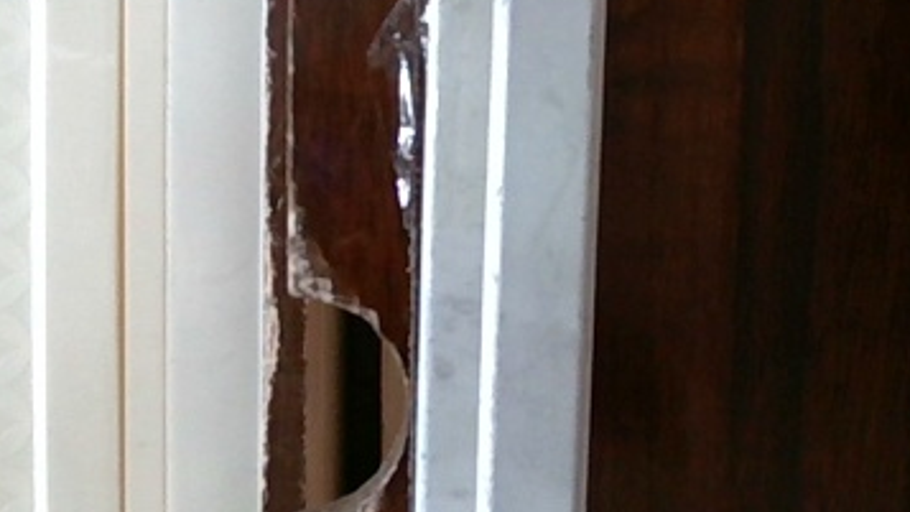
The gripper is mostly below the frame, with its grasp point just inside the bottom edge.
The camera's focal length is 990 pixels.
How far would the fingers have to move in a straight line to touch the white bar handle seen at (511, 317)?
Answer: 37 mm away.
